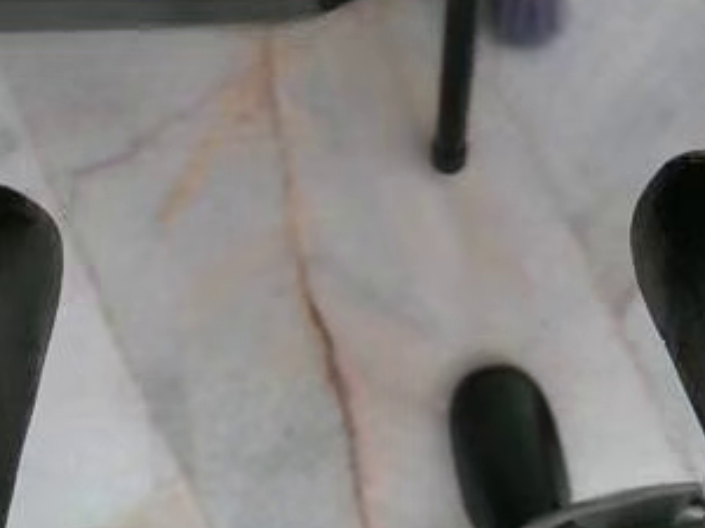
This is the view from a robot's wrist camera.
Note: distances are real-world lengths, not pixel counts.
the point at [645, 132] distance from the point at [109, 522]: 44.5 centimeters
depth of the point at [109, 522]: 65.9 centimeters
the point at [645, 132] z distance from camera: 64.4 centimeters
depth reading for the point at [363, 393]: 65.2 centimeters
